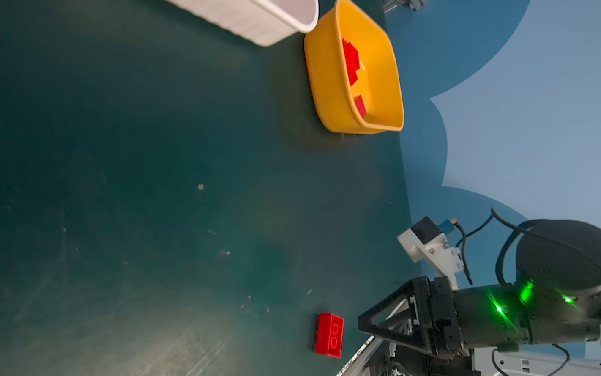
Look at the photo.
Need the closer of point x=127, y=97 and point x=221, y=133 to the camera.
point x=127, y=97
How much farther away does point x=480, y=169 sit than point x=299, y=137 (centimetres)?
31.0
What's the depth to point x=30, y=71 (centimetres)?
17.8
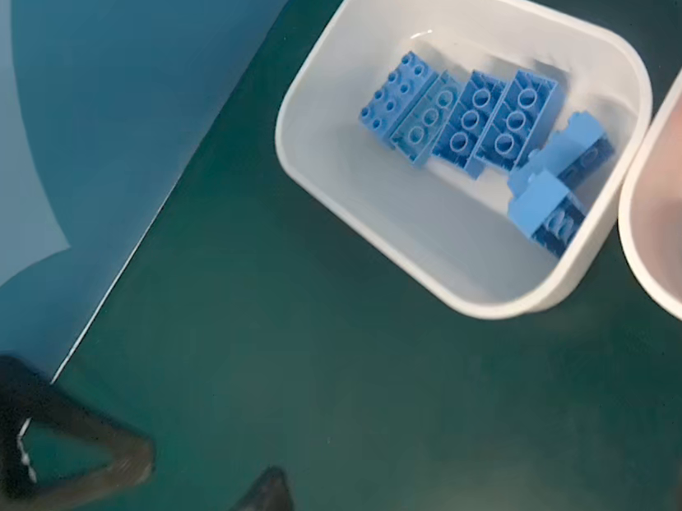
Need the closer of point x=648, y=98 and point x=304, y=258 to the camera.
point x=648, y=98
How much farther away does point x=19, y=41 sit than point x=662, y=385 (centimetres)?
20.1
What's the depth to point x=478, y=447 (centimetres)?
33.2
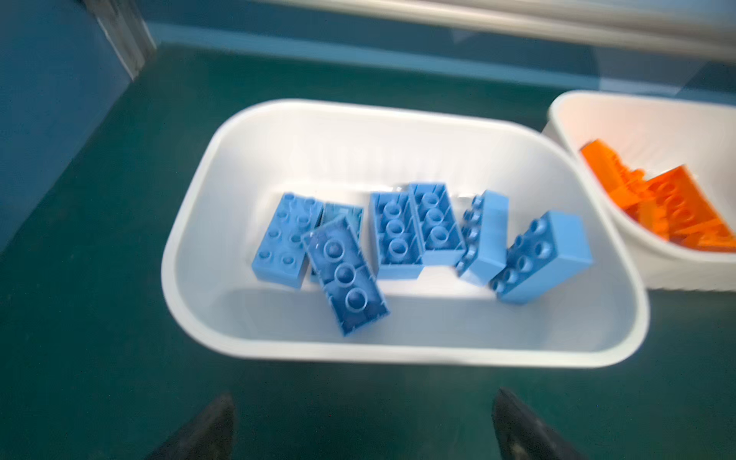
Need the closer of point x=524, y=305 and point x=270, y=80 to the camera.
point x=524, y=305
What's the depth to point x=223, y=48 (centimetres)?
32.3
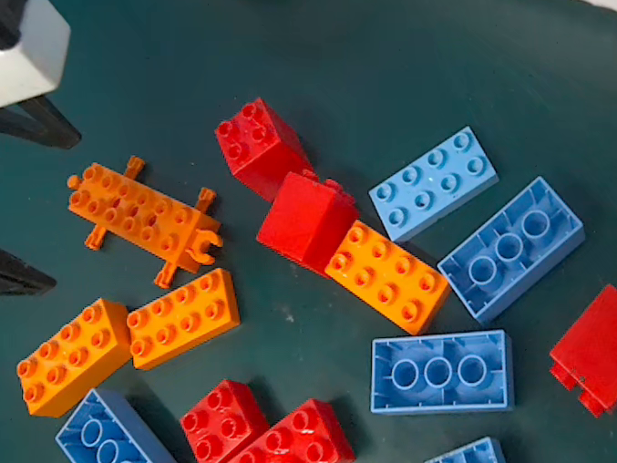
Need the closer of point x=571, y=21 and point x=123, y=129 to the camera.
point x=571, y=21
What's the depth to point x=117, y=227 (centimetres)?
41.4
